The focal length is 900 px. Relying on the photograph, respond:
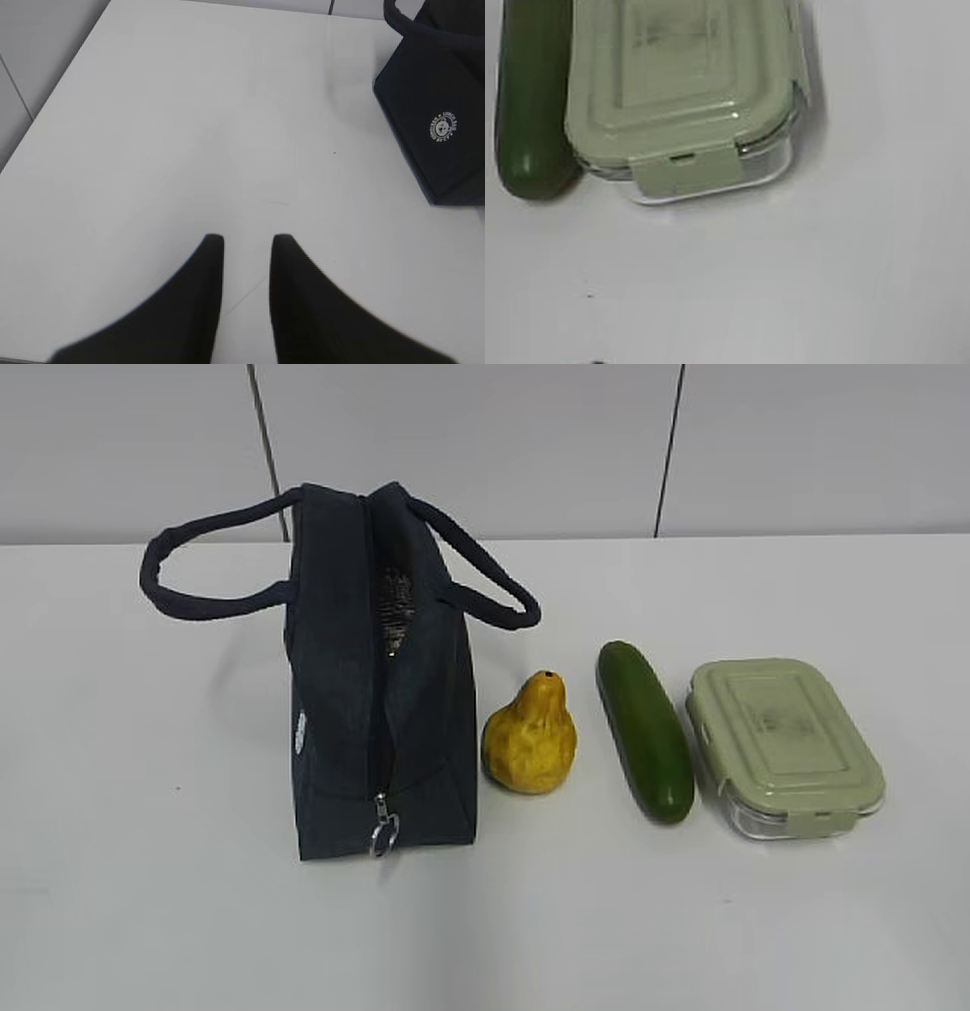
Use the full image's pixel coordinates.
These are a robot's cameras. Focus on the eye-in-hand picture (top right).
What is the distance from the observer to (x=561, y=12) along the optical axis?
1.580ft

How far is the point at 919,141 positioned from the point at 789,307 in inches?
4.14

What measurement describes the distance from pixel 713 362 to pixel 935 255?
0.106 metres

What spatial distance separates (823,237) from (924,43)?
4.95 inches

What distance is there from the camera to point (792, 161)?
438 mm

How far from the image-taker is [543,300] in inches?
16.50

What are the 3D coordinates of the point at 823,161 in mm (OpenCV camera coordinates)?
(46, -10, 432)

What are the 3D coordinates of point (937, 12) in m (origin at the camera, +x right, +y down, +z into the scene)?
(0.110, -0.090, 0.473)

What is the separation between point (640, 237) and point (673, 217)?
0.018 m

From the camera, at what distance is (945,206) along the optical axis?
1.310 feet

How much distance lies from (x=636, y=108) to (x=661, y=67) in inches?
0.96

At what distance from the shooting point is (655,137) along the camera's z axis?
0.388m

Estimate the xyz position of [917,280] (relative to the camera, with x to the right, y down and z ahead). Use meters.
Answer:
(0.081, 0.042, 0.380)

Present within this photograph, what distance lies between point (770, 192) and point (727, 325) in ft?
0.237

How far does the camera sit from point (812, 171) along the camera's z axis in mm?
431

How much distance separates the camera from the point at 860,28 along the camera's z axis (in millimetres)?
479

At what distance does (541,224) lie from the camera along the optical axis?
0.447 metres

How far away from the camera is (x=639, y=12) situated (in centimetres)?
43.4
